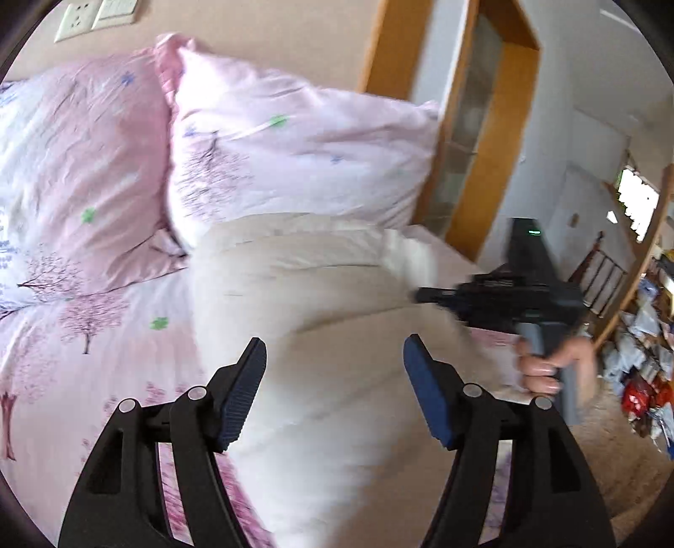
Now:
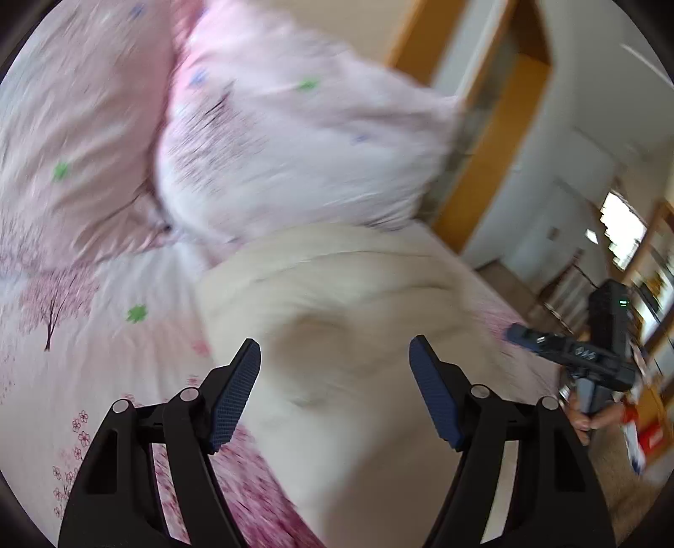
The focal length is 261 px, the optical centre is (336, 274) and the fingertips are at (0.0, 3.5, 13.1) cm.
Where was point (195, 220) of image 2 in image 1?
[205, 246]
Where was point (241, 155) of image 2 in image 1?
[236, 189]
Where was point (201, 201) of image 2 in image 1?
[208, 229]
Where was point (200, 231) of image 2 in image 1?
[210, 255]
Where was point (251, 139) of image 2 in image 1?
[241, 175]
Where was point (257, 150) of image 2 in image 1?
[249, 183]
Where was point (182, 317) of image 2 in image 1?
[196, 324]
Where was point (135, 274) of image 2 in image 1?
[158, 293]
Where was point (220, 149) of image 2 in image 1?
[217, 186]
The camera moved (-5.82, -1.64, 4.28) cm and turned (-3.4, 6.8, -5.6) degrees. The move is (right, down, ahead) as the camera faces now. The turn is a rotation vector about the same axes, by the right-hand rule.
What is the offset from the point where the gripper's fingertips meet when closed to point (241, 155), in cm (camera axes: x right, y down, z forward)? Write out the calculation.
In image 1: (236, 189)
Lens distortion: large, but it mostly cancels out here
With the camera's turn undone = (236, 189) rotated by (3.4, -6.8, 5.6) degrees = (206, 155)
Shift in x = 206 - 241 = -35 px
Pixels from centre = 206 - 336 = -130 px
Depth = (focal length * move right - pixels from centre * move ahead) / shift = (261 * (-5.82) - (-130) * 4.28) / (-35) = (-1519.02 - (-556.4)) / (-35) = -962.62 / (-35) = 27.5 cm
Right of the camera ≈ -11.3 cm
Down from the camera ≈ -14.2 cm
Offset = (right, down, depth) - fingertips = (-11.3, -14.2, 27.5) - (0.0, 3.5, 13.1) = (-11.3, -17.7, 14.4) cm
Between the fingers? no
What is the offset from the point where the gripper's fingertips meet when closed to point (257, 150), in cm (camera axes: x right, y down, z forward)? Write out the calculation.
In image 1: (249, 183)
Lens distortion: large, but it mostly cancels out here
With the camera's turn undone = (249, 183) rotated by (3.4, -6.8, 5.6) degrees = (221, 150)
Shift in x = 221 - 257 = -36 px
Pixels from centre = 221 - 336 = -115 px
Depth = (focal length * move right - pixels from centre * move ahead) / shift = (261 * (-5.82) - (-115) * 4.28) / (-36) = (-1519.02 - (-492.2)) / (-36) = -1026.82 / (-36) = 28.5 cm
Right of the camera ≈ -9.7 cm
Down from the camera ≈ -15.2 cm
Offset = (right, down, depth) - fingertips = (-9.7, -15.2, 28.5) - (0.0, 3.5, 13.1) = (-9.7, -18.7, 15.4) cm
Between the fingers? no
